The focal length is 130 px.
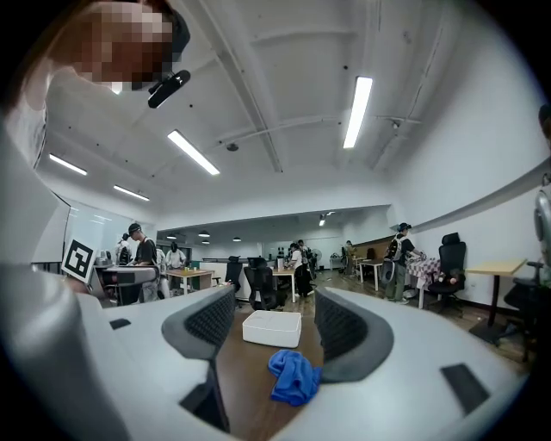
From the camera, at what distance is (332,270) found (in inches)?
204.06

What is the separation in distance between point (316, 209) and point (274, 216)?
103.6 centimetres

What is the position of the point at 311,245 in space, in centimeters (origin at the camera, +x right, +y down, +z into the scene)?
(149.3, 87.1, 524.0)

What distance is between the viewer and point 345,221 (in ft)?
16.568

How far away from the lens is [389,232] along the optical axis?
2.751m

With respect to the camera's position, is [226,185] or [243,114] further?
[226,185]

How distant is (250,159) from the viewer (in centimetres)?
305.9

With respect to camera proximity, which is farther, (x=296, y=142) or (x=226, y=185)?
(x=226, y=185)

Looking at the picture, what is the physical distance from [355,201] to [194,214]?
457.4 cm

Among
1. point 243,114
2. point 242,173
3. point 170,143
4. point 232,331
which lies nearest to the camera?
point 232,331

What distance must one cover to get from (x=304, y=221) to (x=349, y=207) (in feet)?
8.299

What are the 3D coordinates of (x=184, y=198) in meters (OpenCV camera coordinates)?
(-3.175, -0.897, 3.993)

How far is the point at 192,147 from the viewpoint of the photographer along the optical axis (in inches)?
65.85

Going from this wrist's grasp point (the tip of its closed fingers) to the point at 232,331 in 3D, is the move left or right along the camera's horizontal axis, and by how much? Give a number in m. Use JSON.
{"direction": "left", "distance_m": 0.221}

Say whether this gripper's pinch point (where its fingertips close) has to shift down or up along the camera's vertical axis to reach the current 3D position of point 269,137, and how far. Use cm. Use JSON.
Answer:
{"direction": "up", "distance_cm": 174.9}

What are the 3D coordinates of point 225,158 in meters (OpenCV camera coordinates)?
(-1.231, -1.633, 2.948)

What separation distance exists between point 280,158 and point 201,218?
284.8cm

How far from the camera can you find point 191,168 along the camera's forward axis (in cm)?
312.6

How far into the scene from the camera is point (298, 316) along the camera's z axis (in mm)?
582

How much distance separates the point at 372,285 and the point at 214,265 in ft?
14.546

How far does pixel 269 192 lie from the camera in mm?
3283

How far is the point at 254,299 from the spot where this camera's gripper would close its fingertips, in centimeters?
199.2

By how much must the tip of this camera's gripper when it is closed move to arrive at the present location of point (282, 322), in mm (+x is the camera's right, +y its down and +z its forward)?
(44, 425, 436)

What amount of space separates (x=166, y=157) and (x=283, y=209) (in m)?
3.339

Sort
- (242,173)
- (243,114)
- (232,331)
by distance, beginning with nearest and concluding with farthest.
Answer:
(232,331) → (243,114) → (242,173)

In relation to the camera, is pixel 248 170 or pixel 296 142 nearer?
pixel 296 142

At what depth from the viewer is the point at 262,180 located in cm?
339.8
